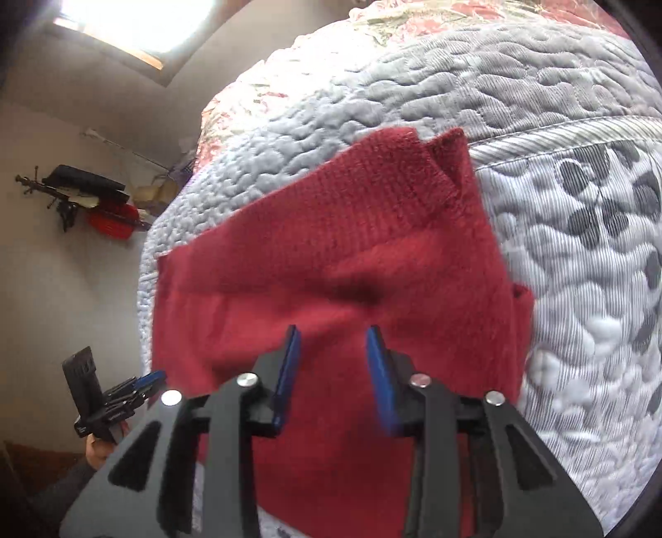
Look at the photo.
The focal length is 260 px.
Question: Which is the closer of the two, the spot at pixel 452,321 or the spot at pixel 224,258?
Answer: the spot at pixel 452,321

Question: I'm trying to figure out if the spot at pixel 151,150 or the spot at pixel 247,264 is closer to the camera. Which?
Answer: the spot at pixel 247,264

Question: the depth at the spot at pixel 367,153?
Answer: 15.4 cm

Question: camera distance: the spot at pixel 267,406 less than the spot at pixel 272,100? Answer yes or no.
Answer: yes

Question: dist the spot at pixel 367,153 to the spot at pixel 272,100?
Answer: 81.8 cm

Question: distance the spot at pixel 224,258 and the spot at pixel 151,150
Answer: 254.5 cm

Question: Distance from the spot at pixel 452,321 to the spot at pixel 247,264?
Answer: 16.6 cm

